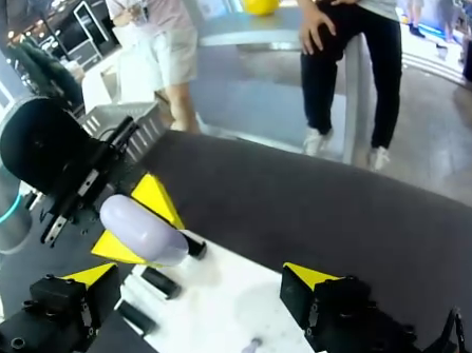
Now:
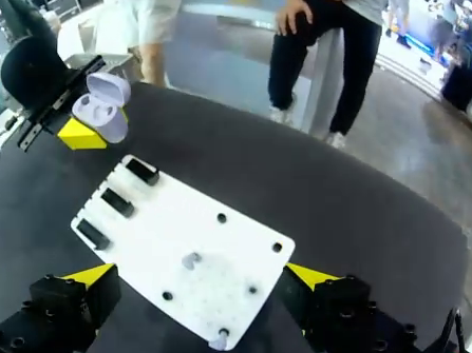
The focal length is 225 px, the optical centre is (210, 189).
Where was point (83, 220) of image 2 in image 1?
[125, 302]
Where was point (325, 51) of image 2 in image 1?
[353, 61]
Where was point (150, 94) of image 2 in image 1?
[183, 145]
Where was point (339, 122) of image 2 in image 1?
[379, 136]
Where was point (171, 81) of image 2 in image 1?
[204, 120]
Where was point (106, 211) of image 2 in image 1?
[149, 290]
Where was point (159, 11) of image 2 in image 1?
[178, 48]
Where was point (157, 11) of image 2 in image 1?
[176, 48]
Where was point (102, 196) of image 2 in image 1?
[143, 275]
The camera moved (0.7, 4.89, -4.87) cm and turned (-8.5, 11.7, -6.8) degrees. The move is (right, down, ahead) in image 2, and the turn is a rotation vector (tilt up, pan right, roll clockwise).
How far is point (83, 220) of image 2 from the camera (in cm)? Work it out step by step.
Same point in image 1: (125, 302)
Lens distortion: too large to triangulate
Depth ≈ 28.4 cm
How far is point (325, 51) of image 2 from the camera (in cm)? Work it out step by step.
Same point in image 1: (353, 61)
Lens distortion: too large to triangulate
Depth ≈ 69.7 cm
